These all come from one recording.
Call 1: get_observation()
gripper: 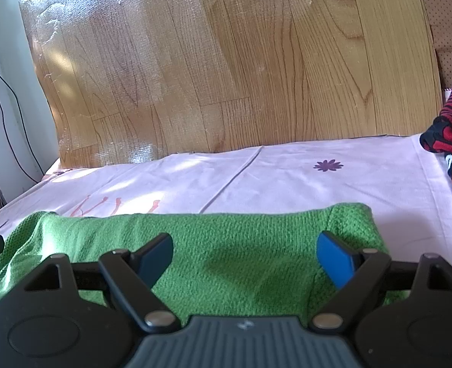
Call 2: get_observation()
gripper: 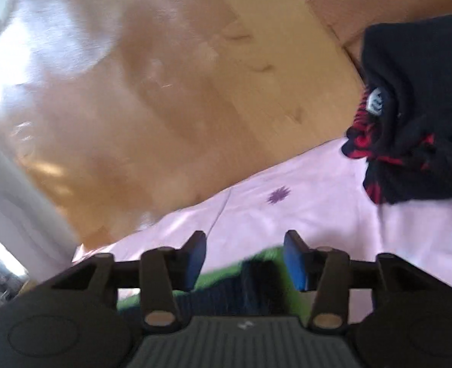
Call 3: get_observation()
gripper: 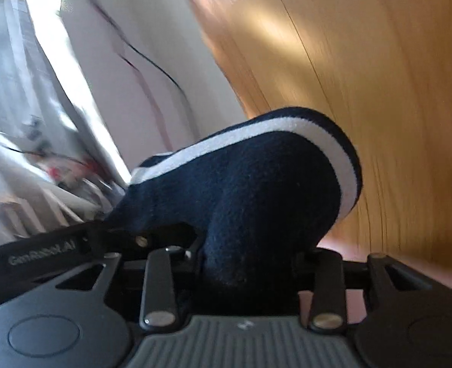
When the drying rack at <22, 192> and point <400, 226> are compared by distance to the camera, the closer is point <400, 226>.
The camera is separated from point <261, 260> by 8.7 centimeters.
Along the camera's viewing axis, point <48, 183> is 54.9 centimeters out.
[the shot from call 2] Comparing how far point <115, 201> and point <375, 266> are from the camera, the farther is point <115, 201>.
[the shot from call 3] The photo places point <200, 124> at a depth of 49.1 centimeters.
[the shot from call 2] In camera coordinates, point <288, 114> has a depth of 36.9 centimeters.
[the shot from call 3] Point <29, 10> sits 51.2 centimeters from the camera.
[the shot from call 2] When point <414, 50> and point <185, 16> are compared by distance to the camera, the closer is point <414, 50>.
